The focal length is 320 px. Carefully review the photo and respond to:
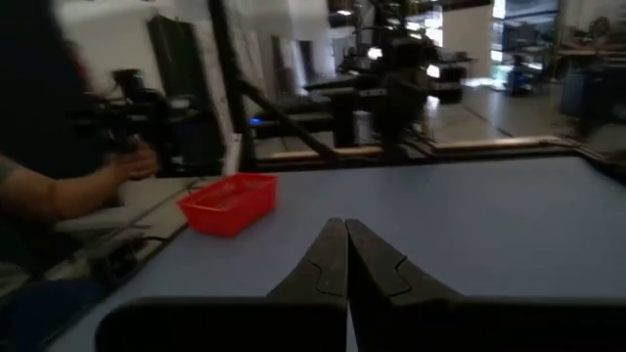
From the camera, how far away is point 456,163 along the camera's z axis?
68.1 cm

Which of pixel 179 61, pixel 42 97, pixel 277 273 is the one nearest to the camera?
pixel 277 273

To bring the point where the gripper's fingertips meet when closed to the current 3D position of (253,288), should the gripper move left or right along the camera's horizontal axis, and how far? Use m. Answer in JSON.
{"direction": "left", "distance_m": 0.085}

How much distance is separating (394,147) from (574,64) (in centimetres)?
470.6

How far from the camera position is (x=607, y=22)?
12.370 ft

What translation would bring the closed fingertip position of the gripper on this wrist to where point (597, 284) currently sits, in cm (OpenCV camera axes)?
(27.3, 8.8, 20.9)

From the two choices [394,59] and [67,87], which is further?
[67,87]

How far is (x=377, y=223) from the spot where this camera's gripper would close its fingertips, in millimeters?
392

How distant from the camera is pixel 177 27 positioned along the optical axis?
2952 mm

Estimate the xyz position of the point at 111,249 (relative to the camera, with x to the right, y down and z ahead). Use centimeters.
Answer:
(-26.5, 9.3, 41.0)

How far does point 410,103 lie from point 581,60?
492.3cm

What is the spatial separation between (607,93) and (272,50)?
157.28 inches

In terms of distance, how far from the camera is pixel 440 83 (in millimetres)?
536

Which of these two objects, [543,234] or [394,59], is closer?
[543,234]

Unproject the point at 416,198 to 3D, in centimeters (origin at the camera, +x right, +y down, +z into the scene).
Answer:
(17.3, 3.5, 54.9)

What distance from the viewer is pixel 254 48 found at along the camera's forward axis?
14.355ft

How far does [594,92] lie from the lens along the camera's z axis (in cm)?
345.8

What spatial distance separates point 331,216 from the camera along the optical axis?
0.530 metres

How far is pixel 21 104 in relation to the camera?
732 millimetres

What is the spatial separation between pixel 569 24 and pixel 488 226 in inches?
198.49

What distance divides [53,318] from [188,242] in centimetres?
18.2

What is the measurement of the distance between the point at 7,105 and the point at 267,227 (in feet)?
2.255

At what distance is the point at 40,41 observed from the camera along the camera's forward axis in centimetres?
78.0

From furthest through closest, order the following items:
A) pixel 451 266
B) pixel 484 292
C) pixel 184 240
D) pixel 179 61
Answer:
pixel 179 61, pixel 184 240, pixel 451 266, pixel 484 292

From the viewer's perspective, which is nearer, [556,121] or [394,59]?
[394,59]

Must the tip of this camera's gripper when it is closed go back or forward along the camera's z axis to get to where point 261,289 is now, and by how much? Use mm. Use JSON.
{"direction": "forward", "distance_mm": 268}

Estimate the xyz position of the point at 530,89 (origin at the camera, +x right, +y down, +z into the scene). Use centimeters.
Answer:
(297.4, -123.2, 436.4)
